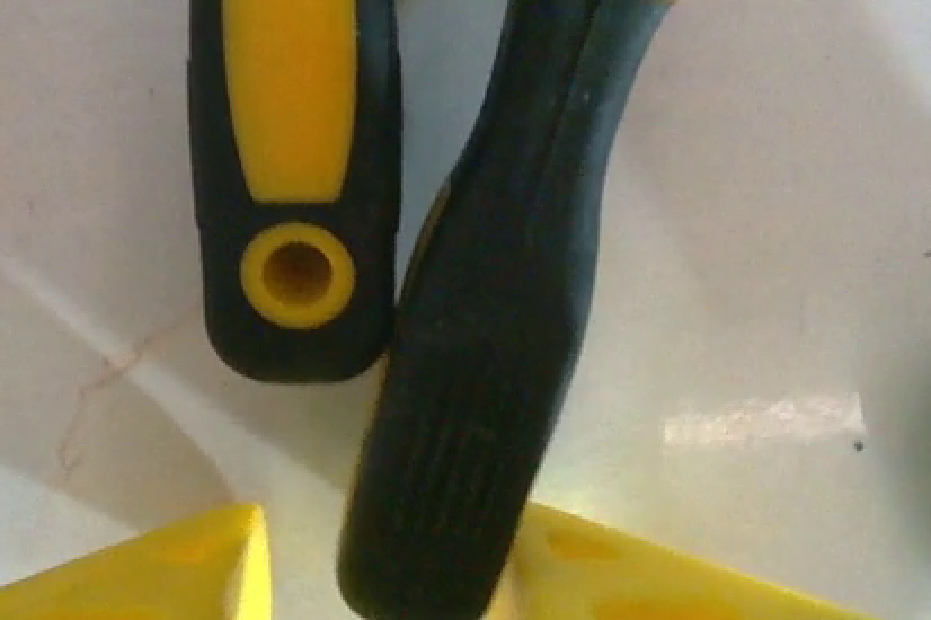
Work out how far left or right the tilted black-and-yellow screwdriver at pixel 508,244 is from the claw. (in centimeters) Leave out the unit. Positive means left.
-0.9
